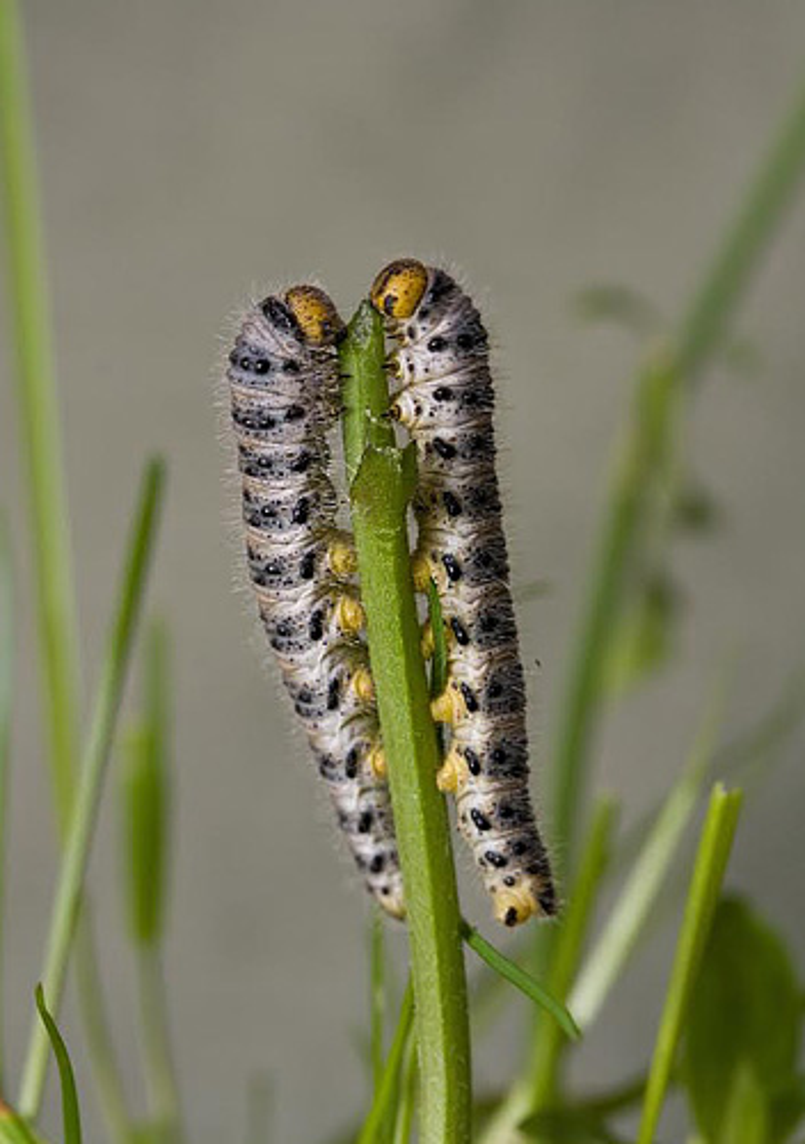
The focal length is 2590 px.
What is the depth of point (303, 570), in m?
0.14
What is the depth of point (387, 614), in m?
0.12
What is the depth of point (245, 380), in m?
0.13
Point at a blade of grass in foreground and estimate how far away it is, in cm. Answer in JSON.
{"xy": [92, 776], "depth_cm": 15.5}
